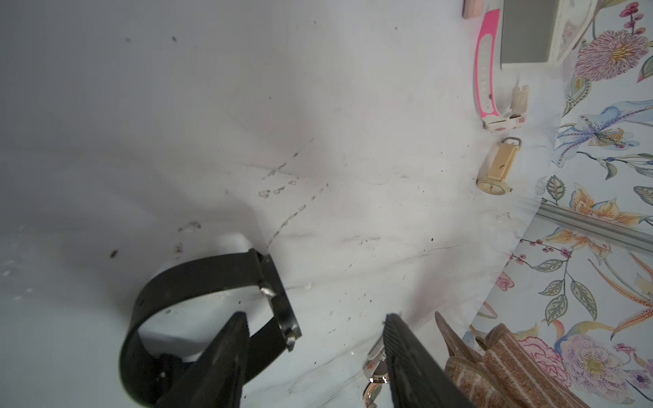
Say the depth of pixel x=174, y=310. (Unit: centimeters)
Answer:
10.4 cm.
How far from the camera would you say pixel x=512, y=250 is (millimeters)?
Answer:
637 mm.
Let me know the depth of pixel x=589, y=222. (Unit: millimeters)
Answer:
660 mm.
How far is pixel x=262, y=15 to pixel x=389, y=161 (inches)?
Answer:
4.3 in.
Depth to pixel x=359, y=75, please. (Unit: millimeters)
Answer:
119 mm.
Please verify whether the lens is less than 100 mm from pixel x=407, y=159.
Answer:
No.
